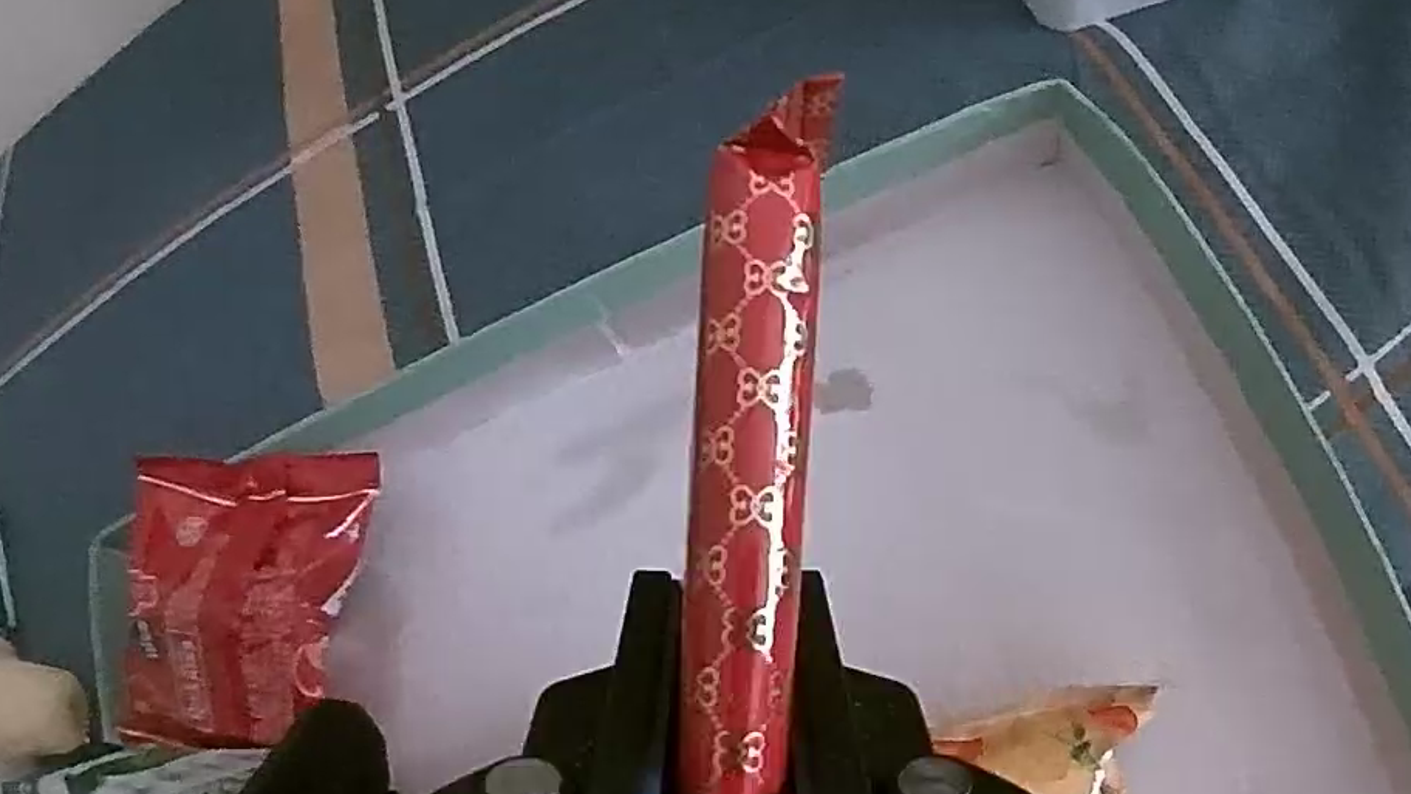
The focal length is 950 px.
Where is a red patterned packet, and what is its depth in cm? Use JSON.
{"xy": [769, 175], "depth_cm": 9.1}
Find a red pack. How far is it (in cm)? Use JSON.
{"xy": [245, 553], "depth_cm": 20.5}
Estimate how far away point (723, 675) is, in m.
0.084
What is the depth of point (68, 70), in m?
0.387
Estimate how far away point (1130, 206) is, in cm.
19.8
